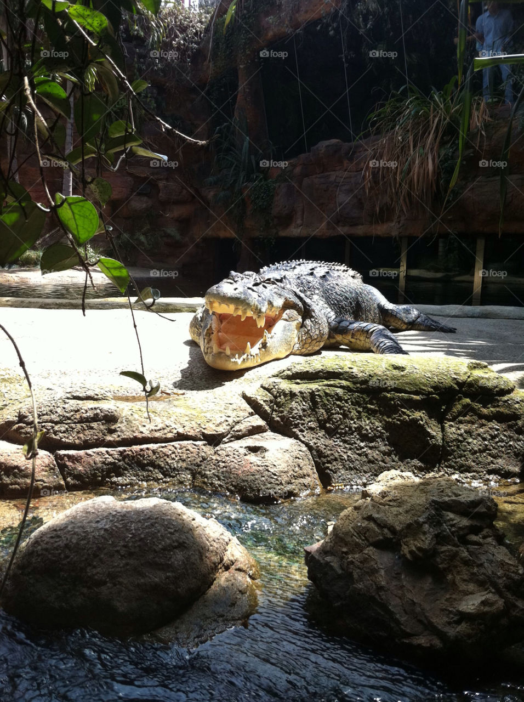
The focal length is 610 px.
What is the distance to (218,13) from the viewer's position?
13.7 meters

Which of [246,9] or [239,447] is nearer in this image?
[239,447]

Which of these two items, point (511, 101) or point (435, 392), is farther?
point (511, 101)

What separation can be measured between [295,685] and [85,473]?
1467 mm

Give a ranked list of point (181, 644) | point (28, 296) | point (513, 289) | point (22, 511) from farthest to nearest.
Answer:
point (513, 289)
point (28, 296)
point (22, 511)
point (181, 644)

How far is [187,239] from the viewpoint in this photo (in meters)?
14.8

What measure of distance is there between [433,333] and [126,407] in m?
3.36

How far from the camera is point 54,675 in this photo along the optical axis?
148 cm

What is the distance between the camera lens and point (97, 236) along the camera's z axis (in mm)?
14273

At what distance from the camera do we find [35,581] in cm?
173

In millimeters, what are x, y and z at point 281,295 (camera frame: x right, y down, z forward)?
(136, -390, 4254)

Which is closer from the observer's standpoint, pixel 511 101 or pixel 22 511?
pixel 22 511

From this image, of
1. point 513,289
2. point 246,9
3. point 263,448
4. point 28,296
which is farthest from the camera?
point 246,9

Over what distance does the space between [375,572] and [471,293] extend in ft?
28.8

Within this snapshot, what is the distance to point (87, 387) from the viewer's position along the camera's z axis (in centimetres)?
300

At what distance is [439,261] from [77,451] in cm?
871

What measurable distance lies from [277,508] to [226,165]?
12371 millimetres

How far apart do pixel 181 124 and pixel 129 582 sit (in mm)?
14428

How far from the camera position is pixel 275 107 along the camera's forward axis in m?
14.3

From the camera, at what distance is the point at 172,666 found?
5.11 ft

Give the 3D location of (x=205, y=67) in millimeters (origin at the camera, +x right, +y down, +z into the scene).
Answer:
(-1336, -6745, 14422)

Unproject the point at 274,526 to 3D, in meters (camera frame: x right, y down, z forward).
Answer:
(0.05, 0.70, 2.43)

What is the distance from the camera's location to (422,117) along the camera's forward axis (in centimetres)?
1000
